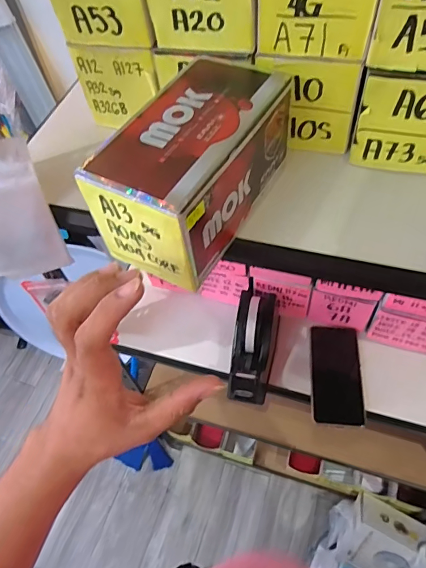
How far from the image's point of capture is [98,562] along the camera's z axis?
4.098 feet

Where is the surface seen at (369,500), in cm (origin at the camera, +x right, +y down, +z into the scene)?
(41.0, 56.5, 109.9)

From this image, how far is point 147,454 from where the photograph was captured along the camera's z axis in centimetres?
140.0

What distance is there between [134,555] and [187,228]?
4.246 ft

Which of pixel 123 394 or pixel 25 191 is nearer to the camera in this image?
pixel 123 394

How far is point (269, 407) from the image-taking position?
100.3cm

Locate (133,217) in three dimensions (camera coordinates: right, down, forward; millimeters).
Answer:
(-58, -48, 309)

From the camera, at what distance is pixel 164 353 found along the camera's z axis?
72.8 cm

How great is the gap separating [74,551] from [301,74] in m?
1.442

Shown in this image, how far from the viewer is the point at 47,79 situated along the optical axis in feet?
2.826

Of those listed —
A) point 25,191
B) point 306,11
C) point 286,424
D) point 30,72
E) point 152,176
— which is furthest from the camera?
point 286,424

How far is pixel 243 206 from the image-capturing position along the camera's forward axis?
1.207ft

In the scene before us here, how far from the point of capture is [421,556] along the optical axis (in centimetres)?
100.0

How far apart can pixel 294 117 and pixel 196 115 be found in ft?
0.425

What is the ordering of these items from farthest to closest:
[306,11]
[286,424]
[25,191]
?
[286,424] → [25,191] → [306,11]

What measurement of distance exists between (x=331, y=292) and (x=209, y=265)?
13.23 inches

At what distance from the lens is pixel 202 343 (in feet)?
2.367

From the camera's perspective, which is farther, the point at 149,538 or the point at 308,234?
the point at 149,538

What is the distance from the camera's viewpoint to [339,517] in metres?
1.132

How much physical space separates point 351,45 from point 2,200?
35.1 cm

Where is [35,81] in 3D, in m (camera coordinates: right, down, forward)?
(-0.362, -0.414, 0.859)

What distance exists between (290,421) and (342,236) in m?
0.719

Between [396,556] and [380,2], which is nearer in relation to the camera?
[380,2]
